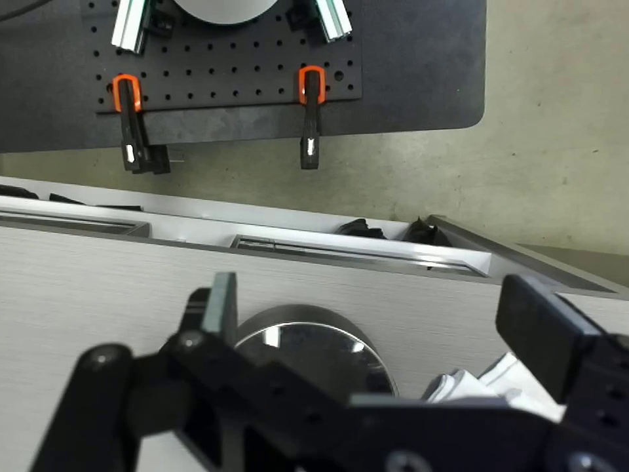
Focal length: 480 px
- closer: the lid at (314,354) or point (485,219): the lid at (314,354)
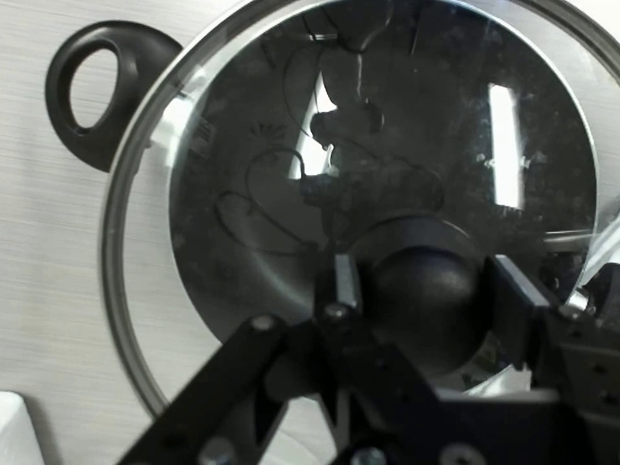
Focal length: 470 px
- closer: point (504,132) or the black knob at (425,316): the black knob at (425,316)
